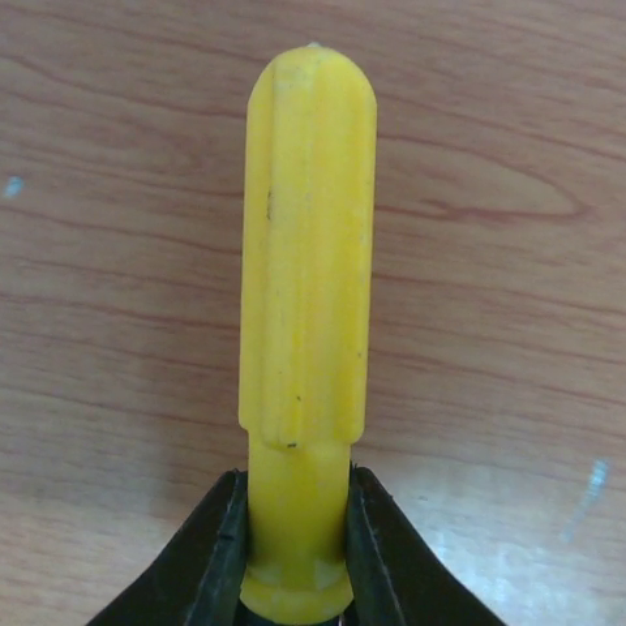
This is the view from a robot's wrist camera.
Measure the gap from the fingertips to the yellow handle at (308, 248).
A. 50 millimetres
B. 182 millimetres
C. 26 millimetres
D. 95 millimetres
A
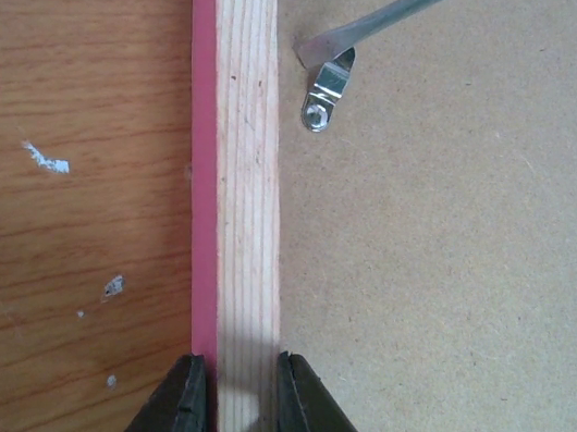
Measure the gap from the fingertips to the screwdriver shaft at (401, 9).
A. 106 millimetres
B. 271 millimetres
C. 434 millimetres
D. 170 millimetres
A
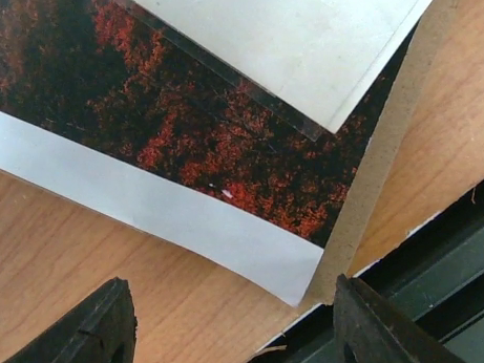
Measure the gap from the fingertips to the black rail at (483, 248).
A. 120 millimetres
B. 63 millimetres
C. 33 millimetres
B
